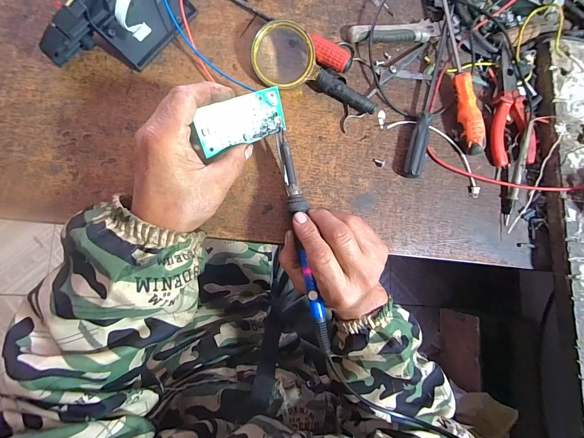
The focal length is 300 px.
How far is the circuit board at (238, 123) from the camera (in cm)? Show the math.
Opposite edges: (191, 138), (283, 110)
True span across the line of sight ≈ 9.1 cm
Span in pixels = √((283 − 191)² + (138 − 110)²) = 96 px
Depth = focal length × true span ÷ span in pixels = 300 × 9.1 ÷ 96 = 28.4 cm
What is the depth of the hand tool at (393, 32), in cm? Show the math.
Opposite edges: (346, 37), (439, 30)
True span across the line of sight ≈ 11.3 cm
Span in pixels = √((439 − 346)² + (37 − 30)²) = 93 px
Depth = focal length × true span ÷ span in pixels = 300 × 11.3 ÷ 93 = 36.5 cm
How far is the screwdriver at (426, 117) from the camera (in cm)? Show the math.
Opposite edges: (446, 22), (409, 177)
True span across the line of sight ≈ 19.2 cm
Span in pixels = √((446 − 409)² + (177 − 22)²) = 159 px
Depth = focal length × true span ÷ span in pixels = 300 × 19.2 ÷ 159 = 36.2 cm
